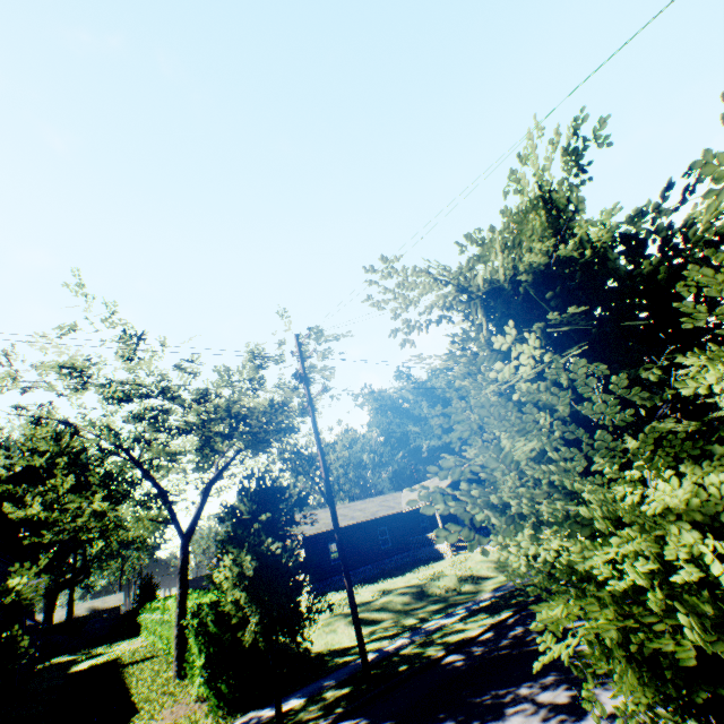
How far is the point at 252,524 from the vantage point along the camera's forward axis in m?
11.0

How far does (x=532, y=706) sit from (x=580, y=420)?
8.09 meters

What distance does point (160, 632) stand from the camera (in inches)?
922

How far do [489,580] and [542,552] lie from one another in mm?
20198

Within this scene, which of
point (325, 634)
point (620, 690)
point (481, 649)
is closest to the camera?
point (620, 690)

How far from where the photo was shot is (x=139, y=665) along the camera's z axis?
62.7 feet

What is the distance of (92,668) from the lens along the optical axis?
22.7 meters

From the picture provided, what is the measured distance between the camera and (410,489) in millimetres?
2568

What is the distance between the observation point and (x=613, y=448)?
233cm

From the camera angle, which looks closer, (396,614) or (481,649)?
(481,649)

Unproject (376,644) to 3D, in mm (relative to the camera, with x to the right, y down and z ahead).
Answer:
(553, 11031, 14148)

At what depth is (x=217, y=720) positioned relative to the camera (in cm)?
1108

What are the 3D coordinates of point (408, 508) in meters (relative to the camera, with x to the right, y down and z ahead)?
(4.21, 13.13, 32.44)

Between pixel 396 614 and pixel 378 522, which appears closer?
pixel 396 614

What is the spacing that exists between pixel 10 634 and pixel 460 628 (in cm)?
1287

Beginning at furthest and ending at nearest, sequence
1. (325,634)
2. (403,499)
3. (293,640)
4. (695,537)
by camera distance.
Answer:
(403,499) → (325,634) → (293,640) → (695,537)

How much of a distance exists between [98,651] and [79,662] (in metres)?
5.80

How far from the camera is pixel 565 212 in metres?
2.72

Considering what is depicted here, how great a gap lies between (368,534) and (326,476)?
21692 mm

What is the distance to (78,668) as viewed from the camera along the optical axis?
24.8m

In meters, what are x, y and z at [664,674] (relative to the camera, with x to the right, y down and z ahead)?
(1.68, 1.74, 2.02)

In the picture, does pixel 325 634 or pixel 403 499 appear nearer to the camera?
pixel 325 634

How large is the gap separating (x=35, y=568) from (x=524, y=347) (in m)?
12.5
